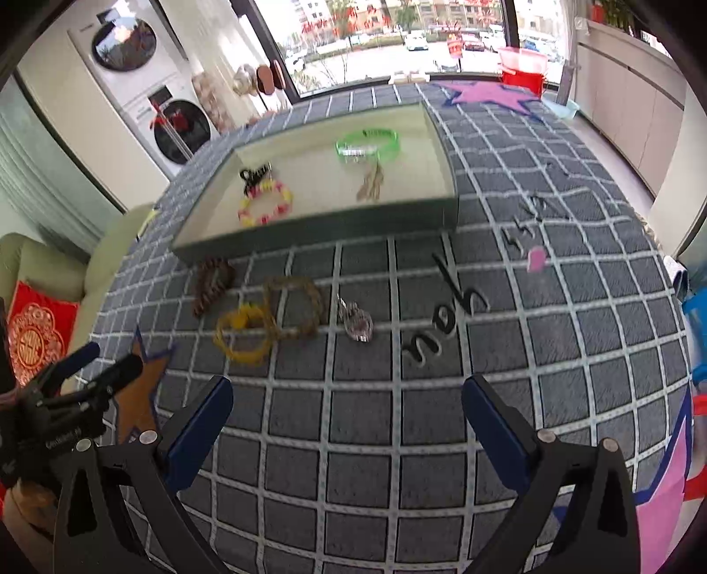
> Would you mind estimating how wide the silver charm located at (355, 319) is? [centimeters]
1.8 cm
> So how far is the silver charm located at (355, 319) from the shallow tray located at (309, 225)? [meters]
0.084 m
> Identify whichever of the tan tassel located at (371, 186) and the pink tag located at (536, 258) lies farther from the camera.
the tan tassel
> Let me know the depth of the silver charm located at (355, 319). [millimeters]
183 mm
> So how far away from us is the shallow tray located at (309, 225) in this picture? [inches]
8.2 in
